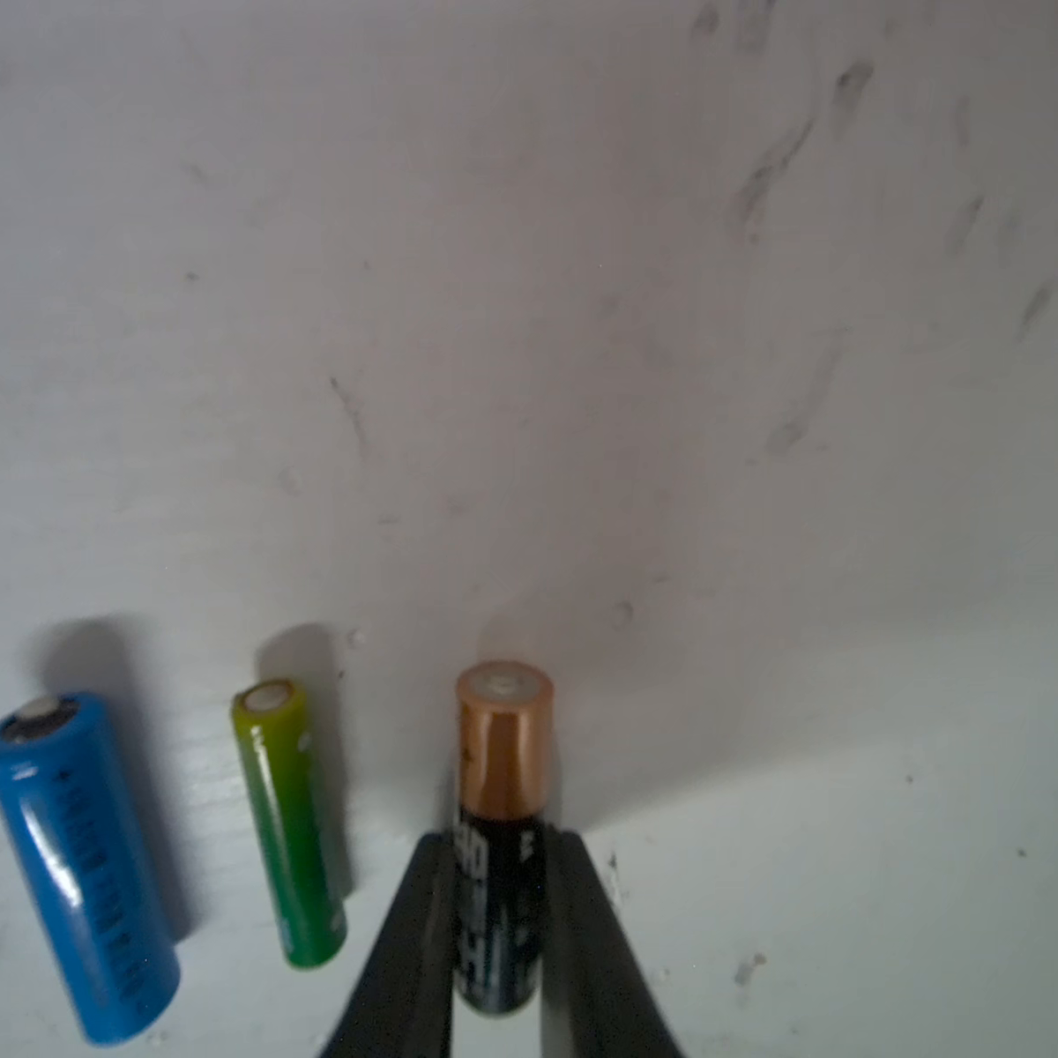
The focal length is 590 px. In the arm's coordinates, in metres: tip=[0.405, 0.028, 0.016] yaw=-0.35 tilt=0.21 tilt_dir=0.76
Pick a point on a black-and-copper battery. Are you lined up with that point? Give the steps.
Black-and-copper battery: at (502, 762)
Where the gripper would land: (492, 863)
Offset right in the image ≈ 0.000 m
Offset up in the image ≈ 0.024 m
Image right, in the arm's axes = (cos(yaw), sin(yaw)) = (cos(-0.35), sin(-0.35)) = (0.939, -0.343)
Image up, in the arm's axes = (-sin(yaw), cos(yaw)) = (0.343, 0.939)
Move = offset right × image right + offset up × image up = 0.000 × (0.939, -0.343) + 0.024 × (0.343, 0.939) = (0.008, 0.023) m
Target = tip + move = (0.405, 0.028) + (0.008, 0.023) = (0.413, 0.051) m
Distance to move = √(0.008² + 0.023²) = 0.024 m
Lined up (within 0.02 m)? 0.024 ≥ 0.02, so no
